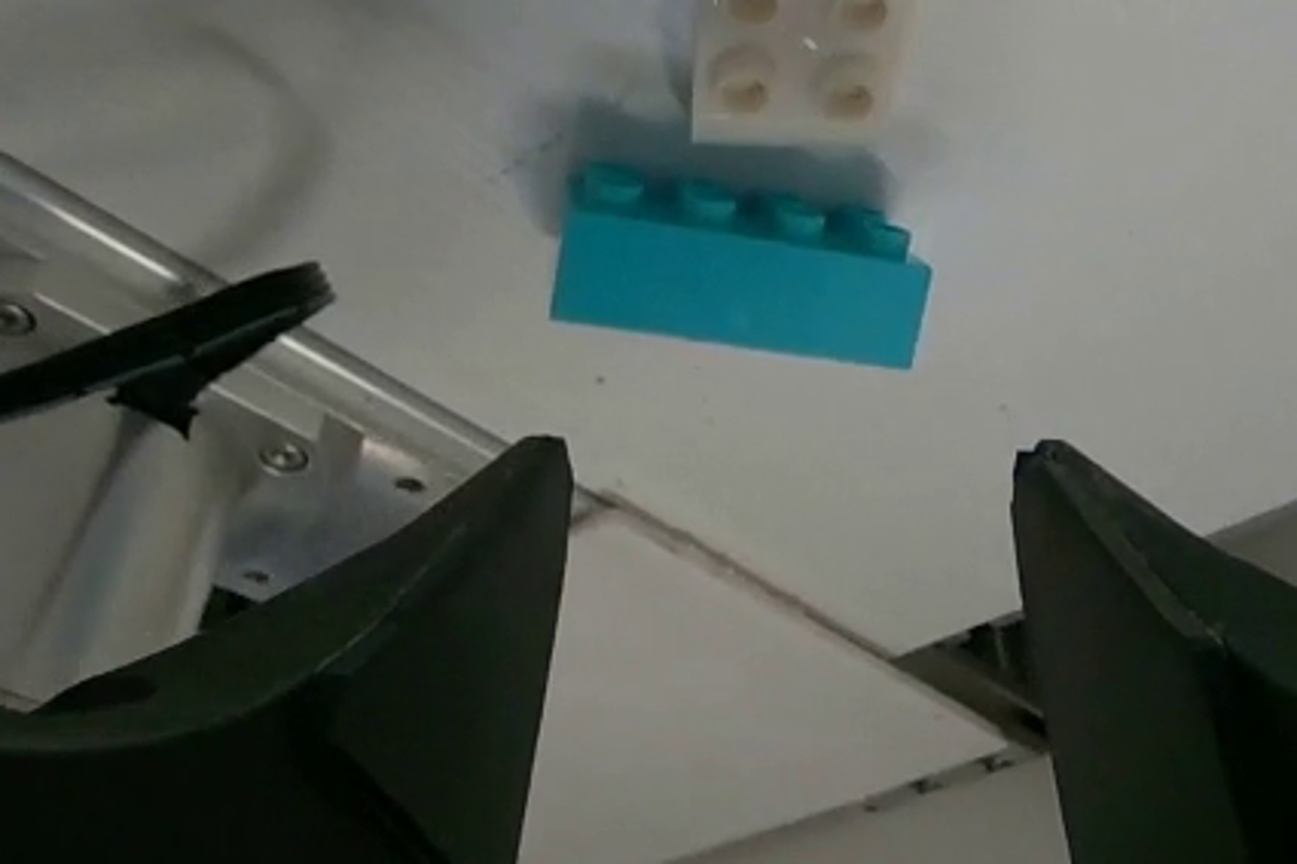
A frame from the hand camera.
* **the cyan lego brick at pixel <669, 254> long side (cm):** 6.2
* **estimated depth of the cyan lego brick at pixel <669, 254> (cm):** 19.8
